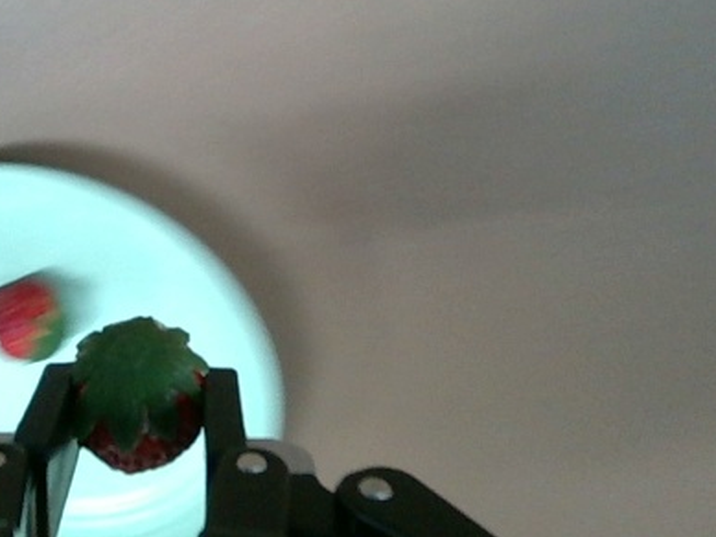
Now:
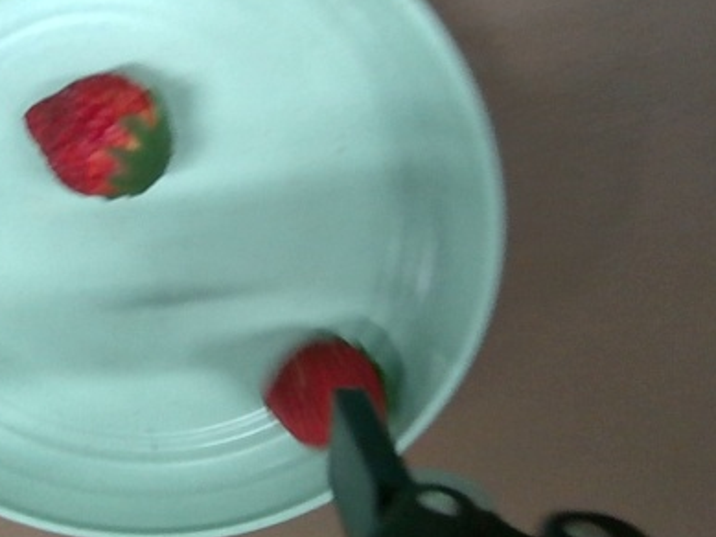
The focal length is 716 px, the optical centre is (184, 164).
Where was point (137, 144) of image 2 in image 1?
[46, 332]
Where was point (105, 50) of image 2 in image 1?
[29, 260]
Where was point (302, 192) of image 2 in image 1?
hidden
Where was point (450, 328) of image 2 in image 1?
hidden
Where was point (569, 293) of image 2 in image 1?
[354, 411]
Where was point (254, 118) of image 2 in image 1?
[129, 302]
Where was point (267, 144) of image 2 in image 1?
hidden
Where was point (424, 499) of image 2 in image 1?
on the gripper
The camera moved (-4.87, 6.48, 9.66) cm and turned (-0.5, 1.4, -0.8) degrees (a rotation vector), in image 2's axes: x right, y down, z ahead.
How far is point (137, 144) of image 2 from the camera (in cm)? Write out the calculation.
Same point in image 1: (46, 332)
Lens distortion: small
Corrected for the turn = (46, 332) rotated by (0.5, -1.4, 0.8) degrees = (26, 324)
Disparity in y = 324 - 144 = 180 px
Pixels from centre = 324 - 164 = 160 px
Depth = (focal length * move down - pixels from centre * move ahead) / disparity = (716 * 6.48 - 160 * 9.66) / 180 = (4639.68 - 1545.6) / 180 = 3094.08 / 180 = 17.2 cm
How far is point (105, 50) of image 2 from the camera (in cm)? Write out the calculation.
Same point in image 1: (29, 260)
Lens distortion: small
Corrected for the turn = (29, 260) rotated by (0.5, -1.4, 0.8) degrees = (9, 252)
Disparity in y = 252 - 50 = 202 px
Pixels from centre = 252 - 164 = 88 px
Depth = (focal length * move down - pixels from centre * move ahead) / disparity = (716 * 6.48 - 88 * 9.66) / 202 = (4639.68 - 850.08) / 202 = 3789.6 / 202 = 18.8 cm
